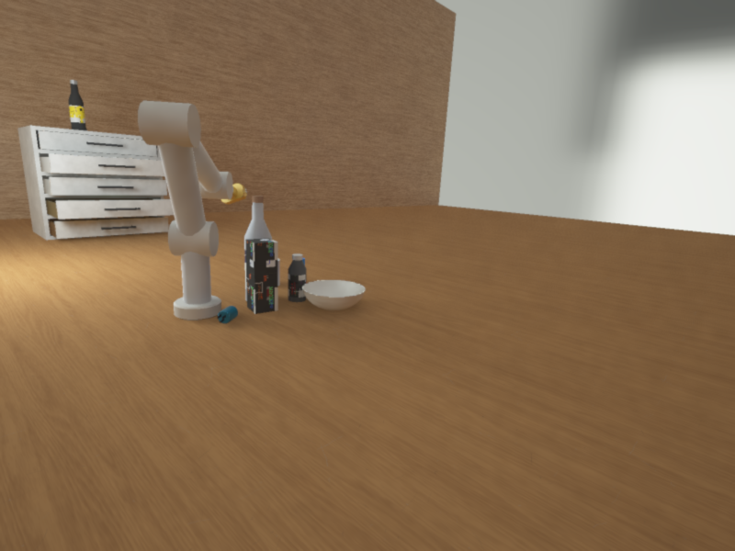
(1) What's the distance to the spot at pixel (x=141, y=186) from the camera position?
Solution: approximately 207.0 cm
(2) What's the distance to the plug at pixel (x=227, y=314) from the camera position?
Solution: approximately 99.5 cm
(3) What's the distance to the box at pixel (x=262, y=275) from the camera position?
Solution: approximately 106.6 cm
(4) What's the distance to the bowl at pixel (x=333, y=291) from the camera position?
Solution: approximately 124.2 cm
(5) What's the distance to the bottle at pixel (x=297, y=279) from the camera position?
Solution: approximately 117.9 cm
(6) What's the distance to the spot at pixel (x=197, y=213) from the camera position?
Solution: approximately 95.6 cm
(7) Of the spot at pixel (x=256, y=258) and the spot at pixel (x=723, y=541), which sits deeper in the scene?
Solution: the spot at pixel (x=256, y=258)
